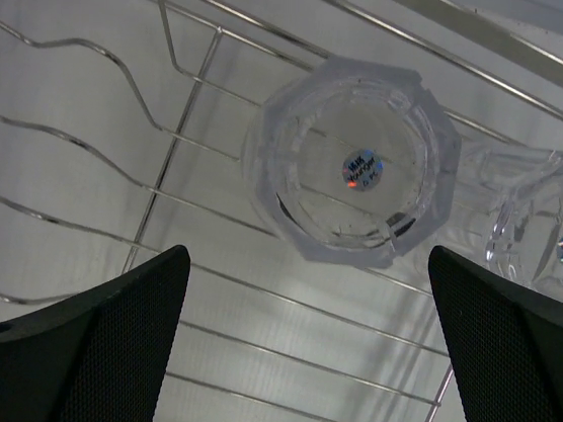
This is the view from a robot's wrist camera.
**Left/right offset of the rack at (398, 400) with respect to the end effector?**
Right by 55 mm.

